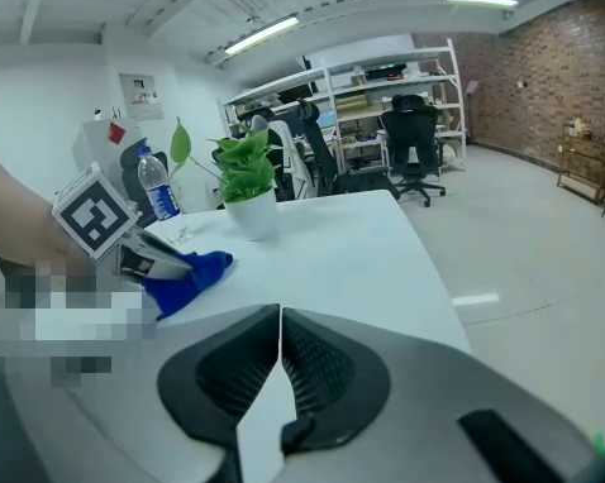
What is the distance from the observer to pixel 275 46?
7.687ft

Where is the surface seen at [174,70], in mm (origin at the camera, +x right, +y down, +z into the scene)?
(-1734, -2292, 1610)

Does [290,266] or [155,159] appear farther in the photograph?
[155,159]

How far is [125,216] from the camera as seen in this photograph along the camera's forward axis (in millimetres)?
147

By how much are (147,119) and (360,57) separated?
3.050 meters

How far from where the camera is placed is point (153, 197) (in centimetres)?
33.8

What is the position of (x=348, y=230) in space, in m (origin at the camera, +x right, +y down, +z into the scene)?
(0.077, -0.017, 0.315)

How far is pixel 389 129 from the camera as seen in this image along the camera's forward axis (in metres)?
1.575

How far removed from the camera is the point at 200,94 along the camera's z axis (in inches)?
86.06

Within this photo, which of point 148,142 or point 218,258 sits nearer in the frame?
point 218,258

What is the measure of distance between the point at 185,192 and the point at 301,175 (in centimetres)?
169.8

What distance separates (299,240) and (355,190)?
42.05 inches

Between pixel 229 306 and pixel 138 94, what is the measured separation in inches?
100.87

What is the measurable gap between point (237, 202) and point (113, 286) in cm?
21.1

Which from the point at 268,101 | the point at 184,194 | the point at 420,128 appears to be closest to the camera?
the point at 420,128

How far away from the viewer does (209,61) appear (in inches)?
88.24

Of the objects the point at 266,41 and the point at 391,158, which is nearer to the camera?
the point at 391,158

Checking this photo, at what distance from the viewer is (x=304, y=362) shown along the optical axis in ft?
0.301

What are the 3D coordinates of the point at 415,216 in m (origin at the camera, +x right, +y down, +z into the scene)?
(1.063, -0.203, 1.663)

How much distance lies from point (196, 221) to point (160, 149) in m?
2.006

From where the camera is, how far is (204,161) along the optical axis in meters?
2.449

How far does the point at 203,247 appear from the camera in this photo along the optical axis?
36.8 cm

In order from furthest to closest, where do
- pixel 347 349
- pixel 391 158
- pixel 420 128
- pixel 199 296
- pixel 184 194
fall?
pixel 184 194
pixel 391 158
pixel 420 128
pixel 199 296
pixel 347 349
